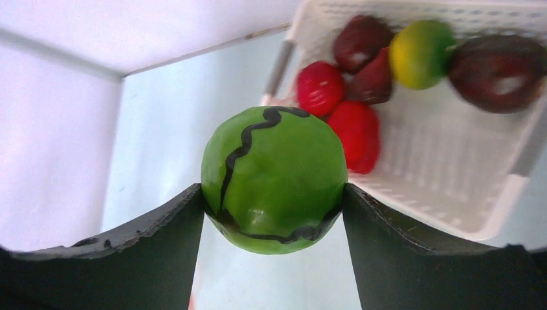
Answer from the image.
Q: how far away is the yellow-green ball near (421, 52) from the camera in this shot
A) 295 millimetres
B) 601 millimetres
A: A
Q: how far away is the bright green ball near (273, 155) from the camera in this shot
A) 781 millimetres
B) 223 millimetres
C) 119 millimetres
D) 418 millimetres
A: C
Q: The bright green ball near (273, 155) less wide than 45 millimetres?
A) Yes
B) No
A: B
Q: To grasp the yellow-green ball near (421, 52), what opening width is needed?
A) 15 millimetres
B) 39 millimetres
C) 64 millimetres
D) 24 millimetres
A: C
